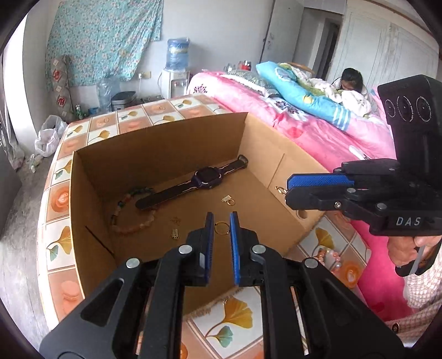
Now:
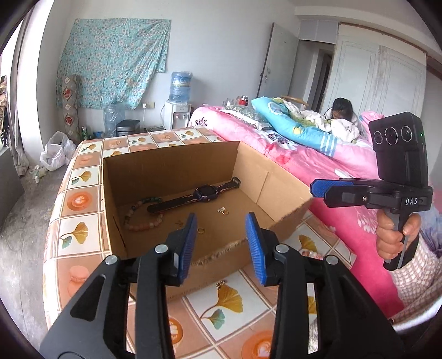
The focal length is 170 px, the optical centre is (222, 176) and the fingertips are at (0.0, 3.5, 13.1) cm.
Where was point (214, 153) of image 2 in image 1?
[217, 127]
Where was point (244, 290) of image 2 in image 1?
[257, 303]
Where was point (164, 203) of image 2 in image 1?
[157, 195]
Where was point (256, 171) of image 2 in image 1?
[266, 147]
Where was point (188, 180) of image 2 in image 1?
[185, 163]
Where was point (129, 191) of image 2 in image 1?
[114, 184]
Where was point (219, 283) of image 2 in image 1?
[226, 297]
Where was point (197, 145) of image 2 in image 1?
[196, 120]
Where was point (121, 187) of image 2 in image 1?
[104, 178]
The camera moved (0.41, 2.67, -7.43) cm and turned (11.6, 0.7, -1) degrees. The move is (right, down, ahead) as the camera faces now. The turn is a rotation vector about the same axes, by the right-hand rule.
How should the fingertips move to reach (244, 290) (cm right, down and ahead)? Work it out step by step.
Match in image 1: (257, 303)
Lens distortion: too large to triangulate
Estimated depth: about 21.4 cm
Right of the camera: about 3.5 cm
Down from the camera: about 17.3 cm
From the fingertips = (right, down, depth) - fingertips = (3.5, 17.3, 21.4) - (0.0, 3.5, 13.1) = (3.5, 13.8, 8.3) cm
Between the fingers? no
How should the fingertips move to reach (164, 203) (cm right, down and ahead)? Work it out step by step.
Match in image 1: (157, 195)
Lens distortion: small
Corrected for the turn = (157, 195) rotated by (-11.6, -0.7, 1) degrees = (151, 230)
Shift in y = 230 - 203 = 27 px
Pixels from centre = 230 - 176 = 54 px
Depth = (focal length * move down - pixels from centre * move ahead) / shift = (170 * 2.67 - 54 * (-7.43)) / 27 = (453.9 - (-401.22)) / 27 = 855.12 / 27 = 31.7 cm
Right of the camera: about -11.2 cm
Down from the camera: about 5.3 cm
From the fingertips = (right, down, depth) - fingertips = (-11.2, 5.3, 31.7) - (0.0, 3.5, 13.1) = (-11.2, 1.8, 18.6) cm
Between the fingers? no
